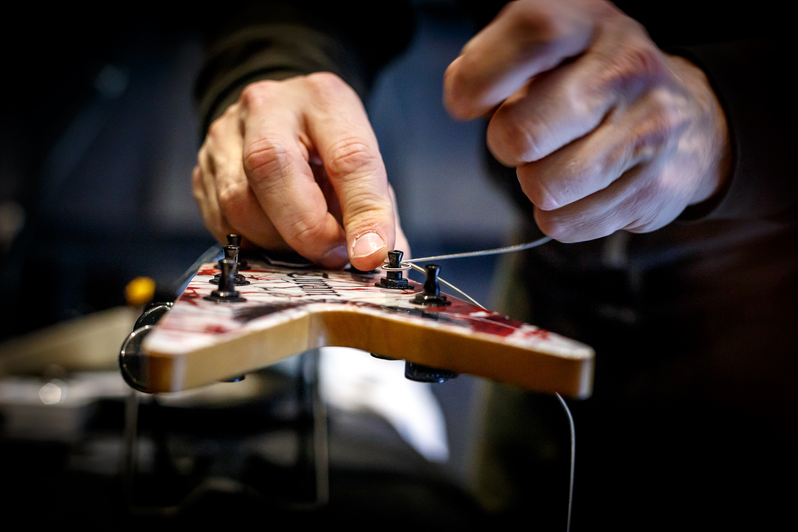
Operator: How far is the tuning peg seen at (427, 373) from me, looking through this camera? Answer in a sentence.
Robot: The tuning peg seen at (427, 373) has a depth from the camera of 230 mm.
